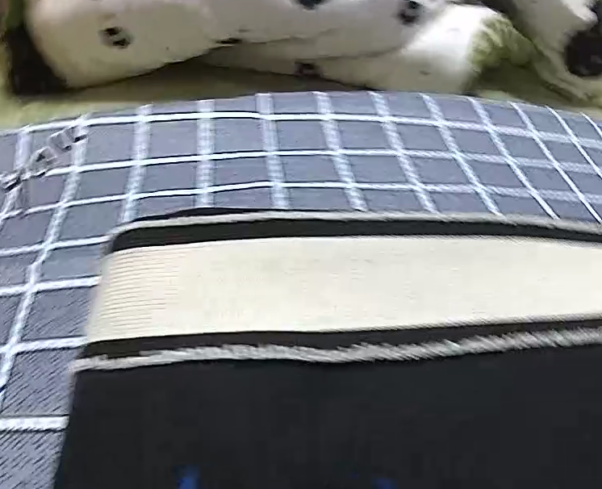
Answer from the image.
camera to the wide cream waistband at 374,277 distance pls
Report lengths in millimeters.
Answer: Measured from the camera, the wide cream waistband at 374,277 is 135mm away.
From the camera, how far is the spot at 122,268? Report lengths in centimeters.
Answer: Looking through the camera, the spot at 122,268 is about 14cm away.
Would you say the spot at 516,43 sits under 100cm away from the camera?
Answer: Yes.
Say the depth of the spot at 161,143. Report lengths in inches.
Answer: Relative to the camera, the spot at 161,143 sits at a depth of 12in.
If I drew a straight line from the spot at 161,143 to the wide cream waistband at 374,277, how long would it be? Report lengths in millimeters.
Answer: The actual distance between the spot at 161,143 and the wide cream waistband at 374,277 is close to 227mm.
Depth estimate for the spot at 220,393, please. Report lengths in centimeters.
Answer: The camera is separated from the spot at 220,393 by 12cm.
